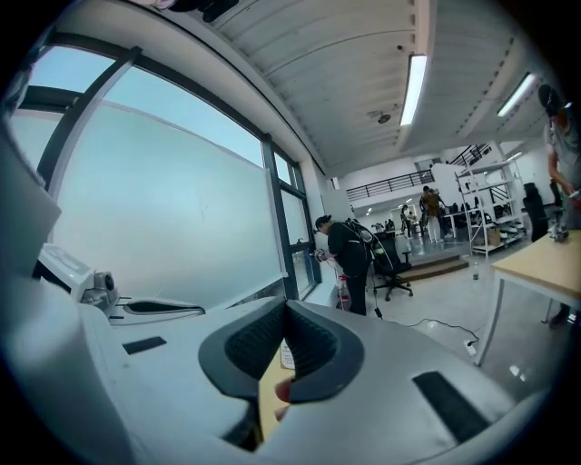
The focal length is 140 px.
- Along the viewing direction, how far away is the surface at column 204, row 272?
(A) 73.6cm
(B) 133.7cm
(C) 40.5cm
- (A)
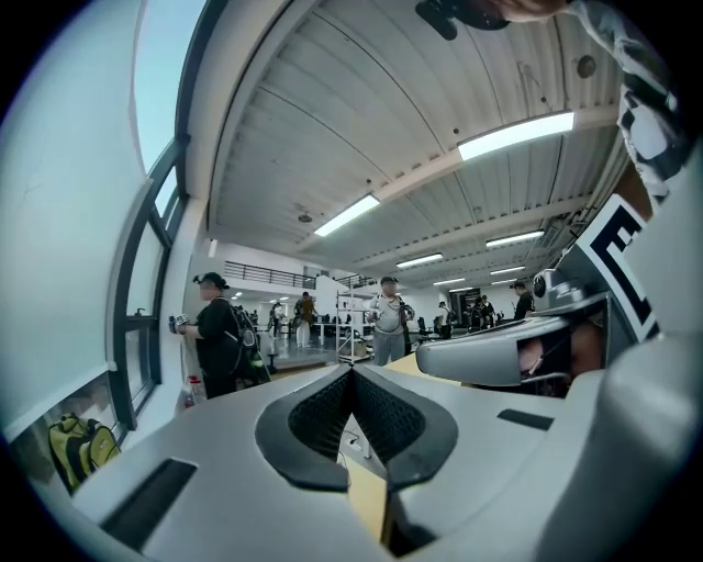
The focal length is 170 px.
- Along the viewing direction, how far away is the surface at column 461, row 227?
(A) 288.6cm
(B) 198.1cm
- (A)
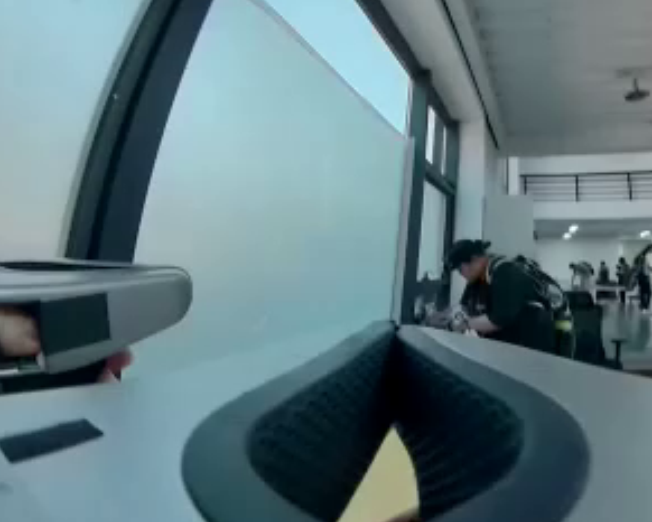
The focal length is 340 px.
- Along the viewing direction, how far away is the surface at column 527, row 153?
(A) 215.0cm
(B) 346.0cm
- (B)
